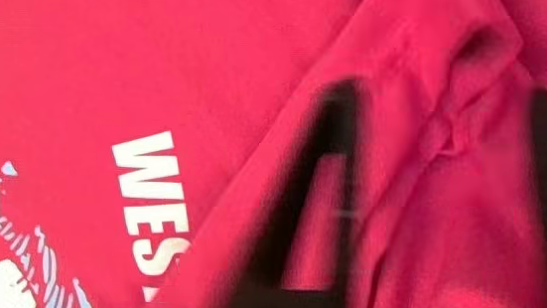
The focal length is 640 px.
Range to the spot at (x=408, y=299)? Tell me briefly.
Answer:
6.5 in, roughly.
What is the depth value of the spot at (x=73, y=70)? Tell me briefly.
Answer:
Roughly 9.1 in.
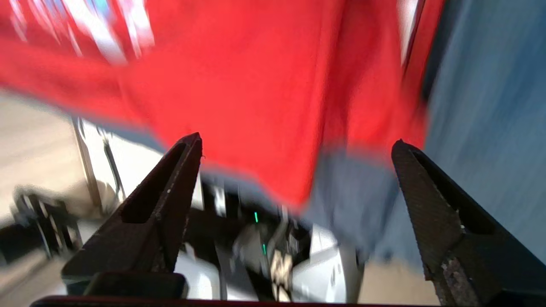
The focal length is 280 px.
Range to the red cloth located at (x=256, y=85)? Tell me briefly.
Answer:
6.9 in, roughly.
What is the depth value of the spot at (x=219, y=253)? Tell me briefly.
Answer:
Roughly 16.9 in.
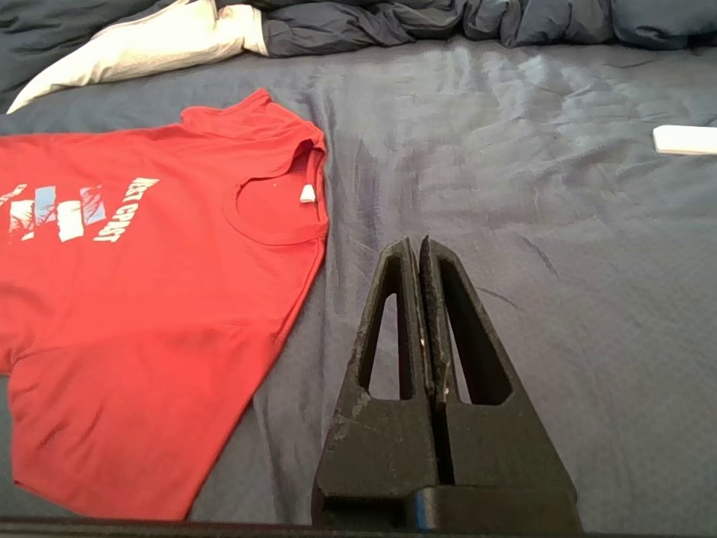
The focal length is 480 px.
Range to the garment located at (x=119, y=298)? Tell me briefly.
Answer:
16.1 in, roughly.
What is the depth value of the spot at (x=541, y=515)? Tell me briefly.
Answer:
Roughly 2.6 in.
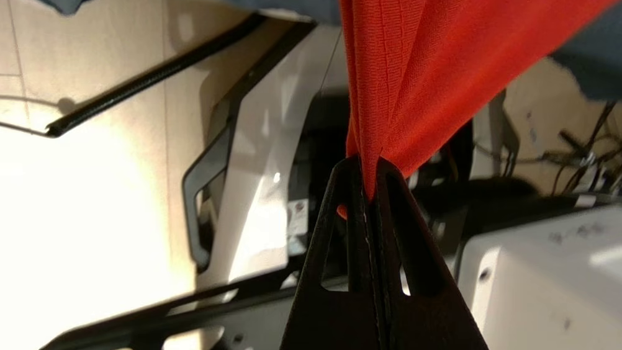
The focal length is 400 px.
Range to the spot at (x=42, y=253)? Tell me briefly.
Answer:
29.1 in, roughly.
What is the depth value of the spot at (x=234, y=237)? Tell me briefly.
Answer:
Roughly 22.7 in.
